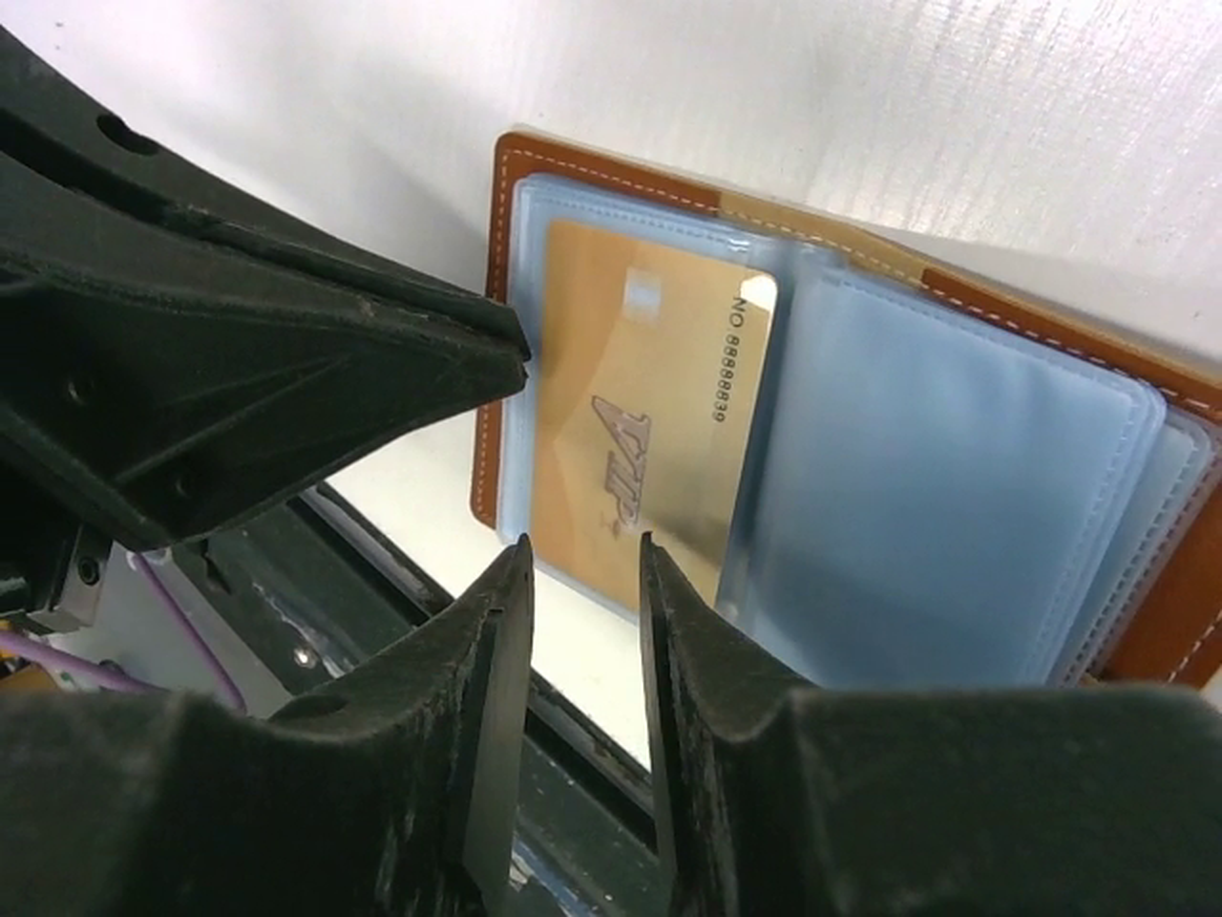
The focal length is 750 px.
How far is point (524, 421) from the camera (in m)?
0.182
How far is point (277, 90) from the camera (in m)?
0.215
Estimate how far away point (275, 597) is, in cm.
35.0
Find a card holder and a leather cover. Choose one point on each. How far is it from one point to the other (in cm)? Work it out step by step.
Card holder: at (951, 463), depth ≈ 11.5 cm
Leather cover: at (1173, 640), depth ≈ 10.9 cm
Offset in the image plane ≈ 4.0 cm
Depth offset = 11.5 - 10.9 = 0.6 cm
Total distance = sqrt(offset in the image plane^2 + depth offset^2) = sqrt(4.0^2 + 0.6^2) = 4.0 cm
